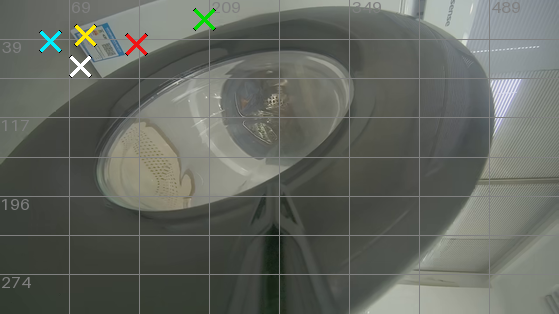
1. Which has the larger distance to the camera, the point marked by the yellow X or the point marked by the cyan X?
the point marked by the yellow X
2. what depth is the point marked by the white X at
46.7 cm
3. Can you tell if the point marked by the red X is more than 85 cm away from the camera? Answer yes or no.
no
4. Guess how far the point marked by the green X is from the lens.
38.9 cm
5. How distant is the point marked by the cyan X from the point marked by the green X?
33.9 cm
